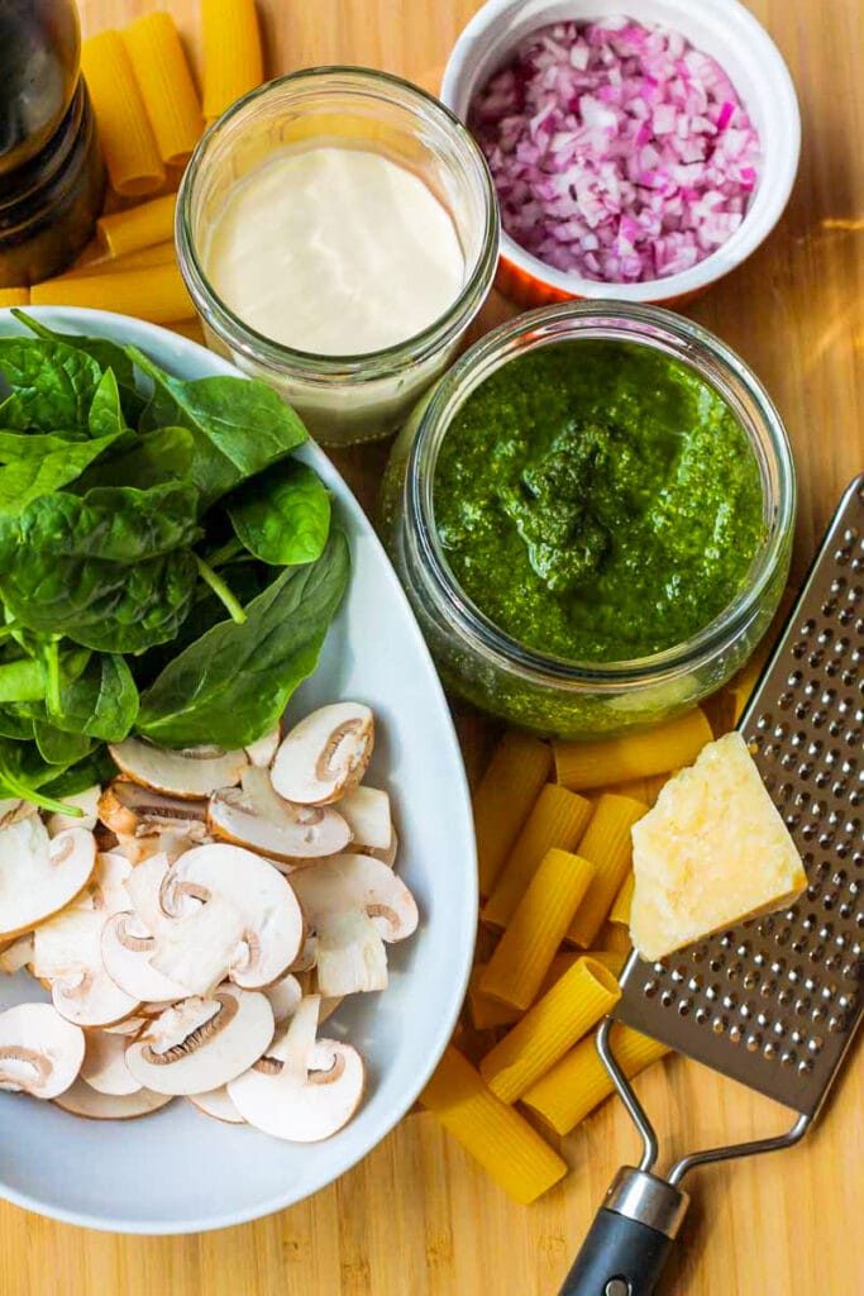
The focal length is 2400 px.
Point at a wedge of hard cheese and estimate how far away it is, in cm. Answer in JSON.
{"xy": [710, 853], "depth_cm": 56.1}
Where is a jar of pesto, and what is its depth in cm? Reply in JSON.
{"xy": [592, 517], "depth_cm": 55.1}
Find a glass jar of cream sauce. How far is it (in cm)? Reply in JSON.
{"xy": [338, 244], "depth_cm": 56.3}
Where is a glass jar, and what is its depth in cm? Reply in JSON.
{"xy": [526, 667], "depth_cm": 54.0}
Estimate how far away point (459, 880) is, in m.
0.55
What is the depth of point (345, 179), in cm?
56.9
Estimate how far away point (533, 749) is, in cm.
58.7
